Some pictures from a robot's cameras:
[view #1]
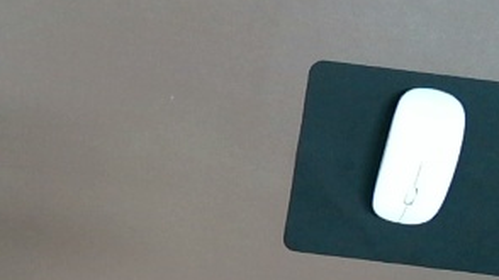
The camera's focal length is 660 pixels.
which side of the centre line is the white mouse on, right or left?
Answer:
Right.
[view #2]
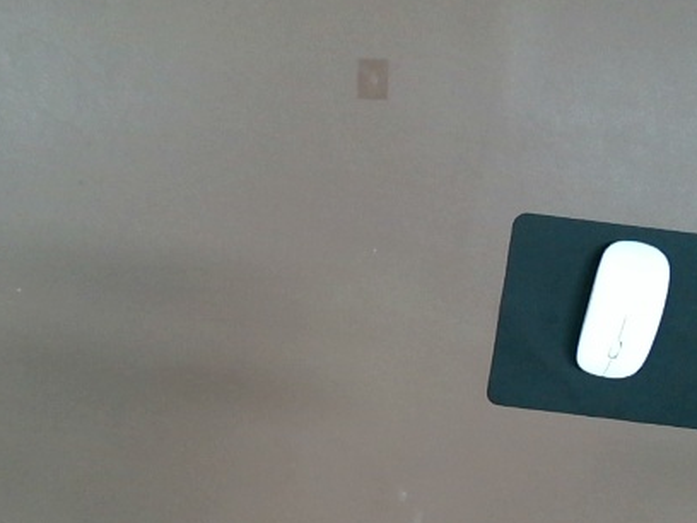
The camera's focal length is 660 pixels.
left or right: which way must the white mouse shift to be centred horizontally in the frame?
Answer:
Left.
